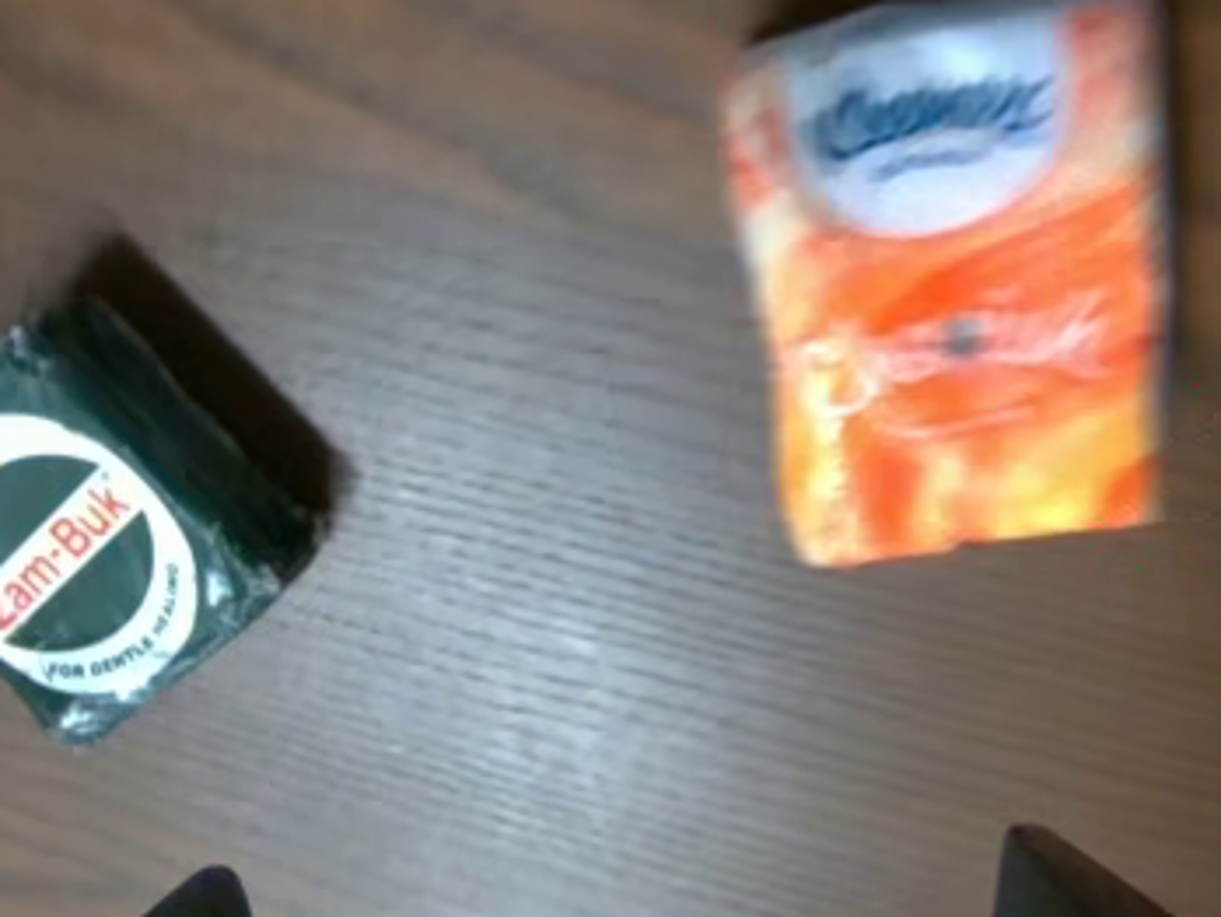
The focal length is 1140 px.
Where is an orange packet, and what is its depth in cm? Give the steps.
Location: (942, 127)
Endpoints: (937, 4), (983, 541)
Size in the image = √((983 − 937)² + (541 − 4)²) = 539 px
Physical size ≈ 7.3 cm
Distance from the camera = focal length × physical size ÷ size in the image = 1140 × 7.3 ÷ 539 = 15.4 cm
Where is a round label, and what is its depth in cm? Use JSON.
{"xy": [33, 512], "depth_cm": 19.8}
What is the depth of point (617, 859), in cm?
24.4
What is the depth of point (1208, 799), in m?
0.213
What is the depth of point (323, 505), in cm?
21.6
